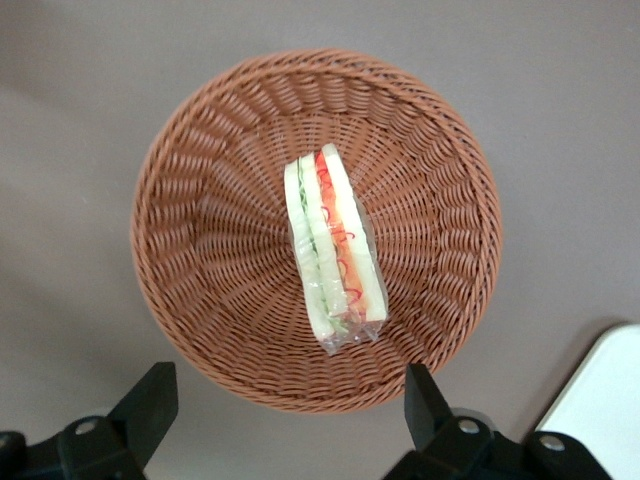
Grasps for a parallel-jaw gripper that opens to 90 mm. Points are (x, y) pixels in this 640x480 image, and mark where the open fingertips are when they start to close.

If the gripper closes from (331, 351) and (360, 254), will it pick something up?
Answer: No

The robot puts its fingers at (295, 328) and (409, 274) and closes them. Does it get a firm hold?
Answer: Yes

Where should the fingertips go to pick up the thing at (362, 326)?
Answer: [[285, 295], [400, 256]]

